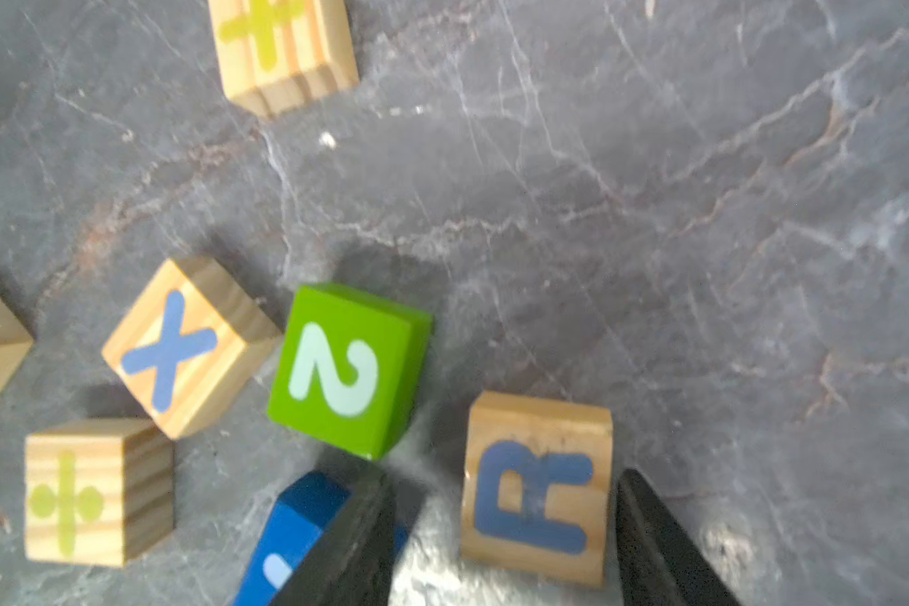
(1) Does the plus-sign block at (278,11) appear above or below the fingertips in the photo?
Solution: above
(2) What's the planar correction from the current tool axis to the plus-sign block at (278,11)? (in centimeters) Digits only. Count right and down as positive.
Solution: [-5.5, -8.8]
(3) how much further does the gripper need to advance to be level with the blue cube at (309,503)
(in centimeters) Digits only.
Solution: 0.5
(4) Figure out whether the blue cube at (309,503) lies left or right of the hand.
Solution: left
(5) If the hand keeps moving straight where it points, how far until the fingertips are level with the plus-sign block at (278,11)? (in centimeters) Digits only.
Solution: 5.5
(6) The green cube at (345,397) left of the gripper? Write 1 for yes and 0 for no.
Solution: 1
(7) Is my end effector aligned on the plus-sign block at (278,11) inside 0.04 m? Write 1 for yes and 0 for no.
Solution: 0
